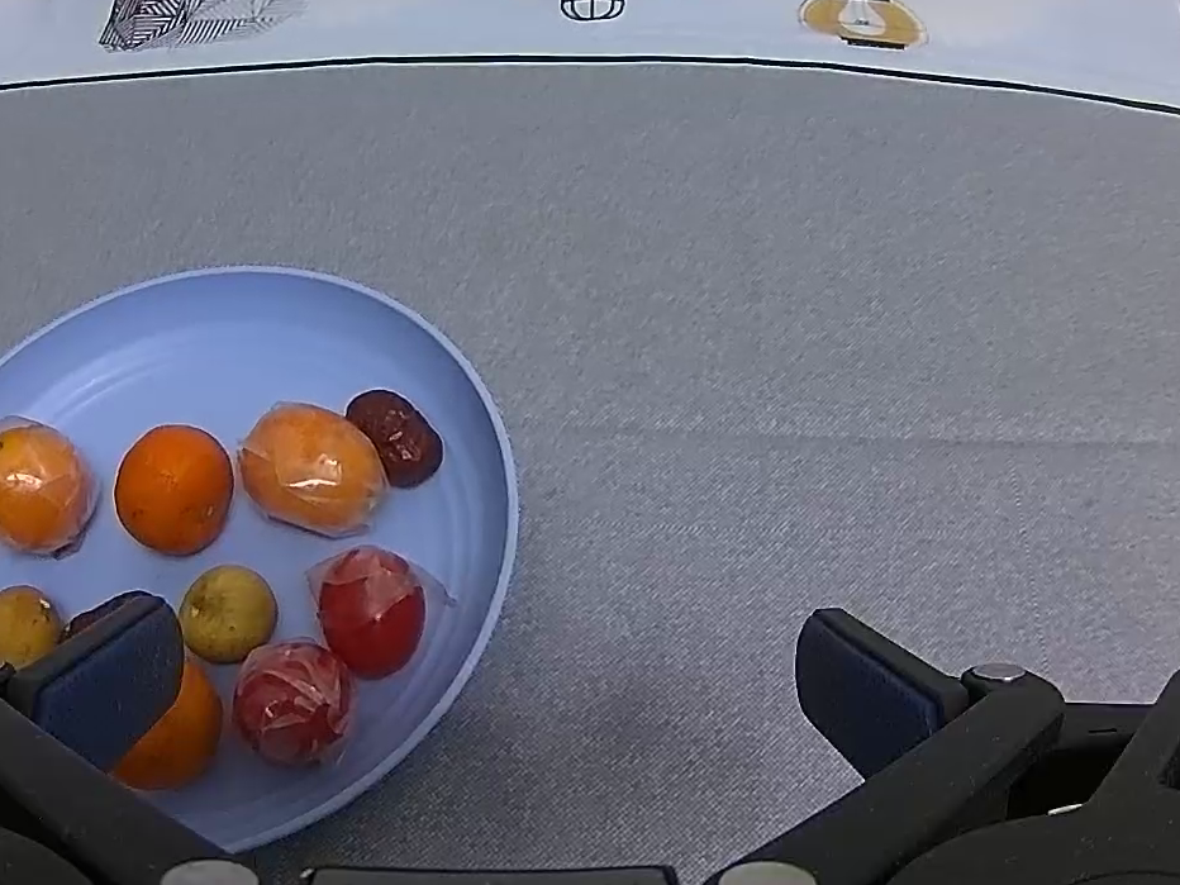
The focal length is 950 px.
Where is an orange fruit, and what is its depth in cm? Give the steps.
Pixel: (171, 491)
Edge pixels: (158, 551), (189, 427)
Span in the image = √((189 − 158)² + (551 − 427)²) = 128 px
Actual span ≈ 3.6 cm
Distance = focal length × actual span / span in the image = 950 × 3.6 / 128 = 26.7 cm
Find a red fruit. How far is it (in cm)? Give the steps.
Pixel: (369, 594)
Edge pixels: (363, 548), (382, 677)
Span in the image = √((382 − 363)² + (677 − 548)²) = 130 px
Actual span ≈ 3.3 cm
Distance = focal length × actual span / span in the image = 950 × 3.3 / 130 = 24.1 cm
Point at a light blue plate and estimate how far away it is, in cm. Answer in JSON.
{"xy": [207, 348], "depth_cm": 31.1}
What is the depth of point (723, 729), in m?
0.224
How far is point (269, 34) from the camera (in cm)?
45.4
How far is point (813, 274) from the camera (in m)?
0.321
